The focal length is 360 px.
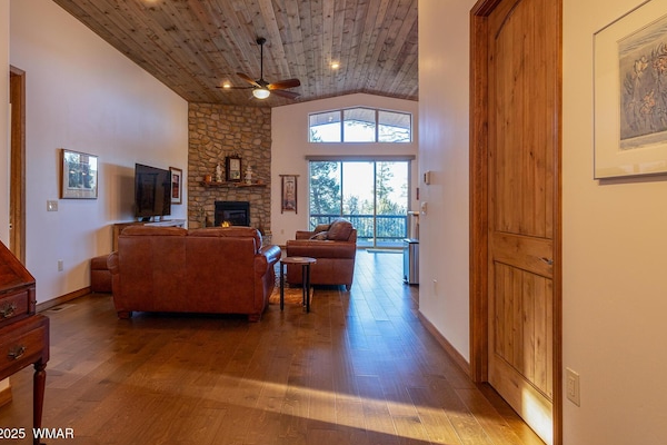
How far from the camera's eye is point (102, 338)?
3.05 m

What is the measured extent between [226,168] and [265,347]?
684 centimetres

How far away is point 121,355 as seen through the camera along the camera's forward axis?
2692mm

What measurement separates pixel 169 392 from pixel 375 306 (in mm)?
2395

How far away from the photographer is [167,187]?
684cm

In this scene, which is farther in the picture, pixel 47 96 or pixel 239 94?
pixel 239 94

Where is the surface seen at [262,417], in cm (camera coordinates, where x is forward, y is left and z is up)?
(189, 37, -103)

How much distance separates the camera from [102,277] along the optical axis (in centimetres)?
471

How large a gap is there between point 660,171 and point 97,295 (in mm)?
5480

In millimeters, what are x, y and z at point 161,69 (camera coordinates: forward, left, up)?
(6331, 3040, 2712)

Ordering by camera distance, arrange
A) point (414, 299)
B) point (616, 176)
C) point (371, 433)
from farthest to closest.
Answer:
point (414, 299) → point (371, 433) → point (616, 176)

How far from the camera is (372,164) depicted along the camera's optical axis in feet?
31.0

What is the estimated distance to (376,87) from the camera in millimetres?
8645

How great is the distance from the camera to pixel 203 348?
9.31ft

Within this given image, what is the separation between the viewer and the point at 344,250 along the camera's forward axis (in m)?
4.73

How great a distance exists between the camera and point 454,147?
2626 mm

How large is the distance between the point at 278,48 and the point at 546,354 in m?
5.81

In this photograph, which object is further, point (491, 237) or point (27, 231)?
point (27, 231)

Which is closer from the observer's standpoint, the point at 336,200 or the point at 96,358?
the point at 96,358

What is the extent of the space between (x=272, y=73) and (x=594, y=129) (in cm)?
663

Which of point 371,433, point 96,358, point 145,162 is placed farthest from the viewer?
point 145,162

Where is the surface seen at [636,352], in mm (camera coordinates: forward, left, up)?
(1116, -962, -411)

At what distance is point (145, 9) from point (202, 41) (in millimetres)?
1063
